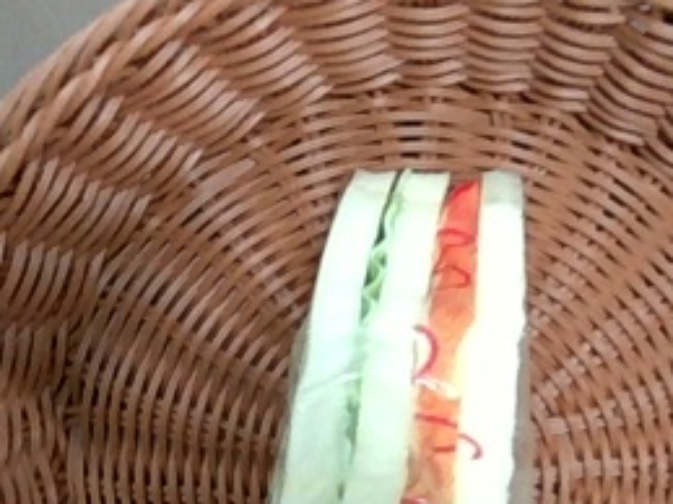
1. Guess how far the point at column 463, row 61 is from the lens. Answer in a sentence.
The camera is 28.1 cm from the point at column 463, row 61.
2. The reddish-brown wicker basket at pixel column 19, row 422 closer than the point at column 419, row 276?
No
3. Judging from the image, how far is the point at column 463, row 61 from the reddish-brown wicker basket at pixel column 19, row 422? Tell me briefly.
Roughly 16.1 cm in a straight line.
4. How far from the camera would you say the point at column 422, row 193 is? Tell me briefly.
26.3 cm, roughly.
